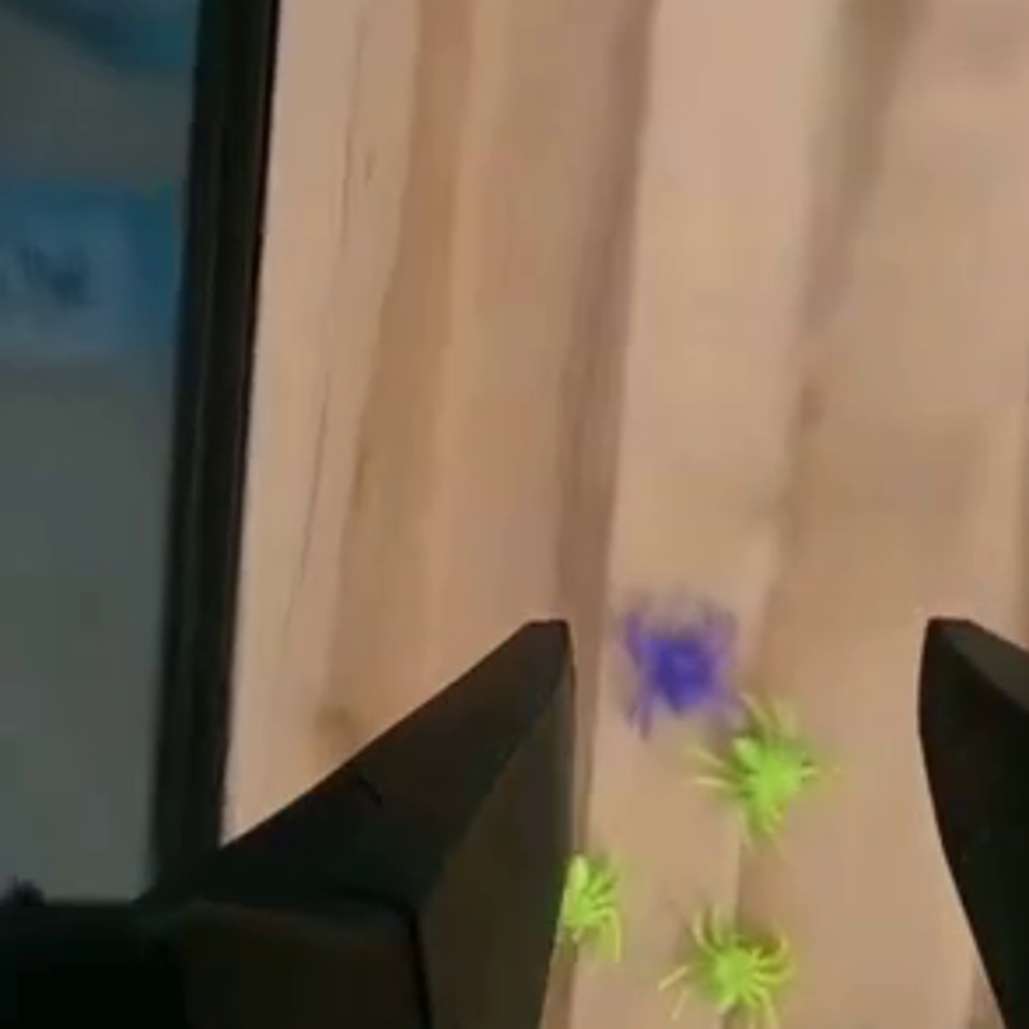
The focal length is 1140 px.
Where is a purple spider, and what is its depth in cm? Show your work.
Location: (684, 635)
Edges: (674, 603), (688, 714)
Apparent size = √((688 - 674)² + (714 - 603)²) = 112 px
Physical size ≈ 2.5 cm
Depth = focal length × physical size / apparent size = 1140 × 2.5 / 112 = 25.4 cm
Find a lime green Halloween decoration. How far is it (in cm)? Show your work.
Location: (761, 771)
Edges: (732, 802), (797, 733)
Apparent size = √((797 - 732)² + (802 - 733)²) = 95 px
Physical size ≈ 2.1 cm
Depth = focal length × physical size / apparent size = 1140 × 2.1 / 95 = 25.2 cm
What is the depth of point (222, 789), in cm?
28.4
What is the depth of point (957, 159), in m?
0.237
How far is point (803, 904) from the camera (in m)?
0.248
